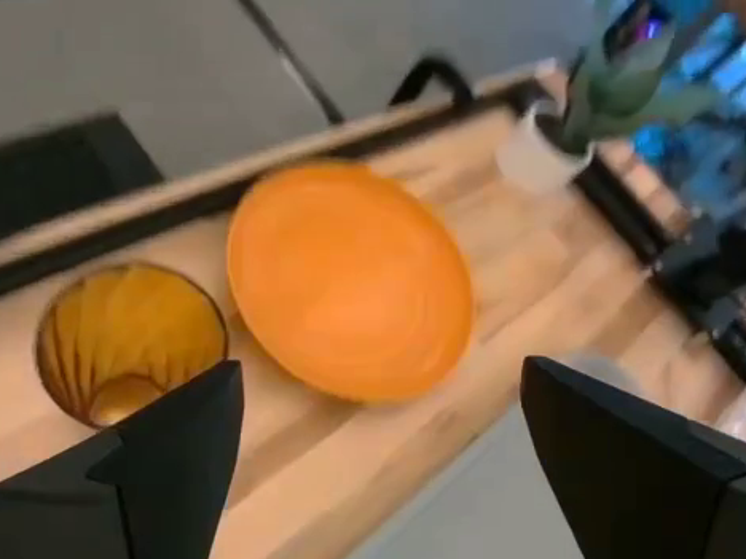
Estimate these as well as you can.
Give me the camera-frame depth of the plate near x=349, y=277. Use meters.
About 0.512 meters
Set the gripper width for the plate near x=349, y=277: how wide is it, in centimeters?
About 24.7 centimeters
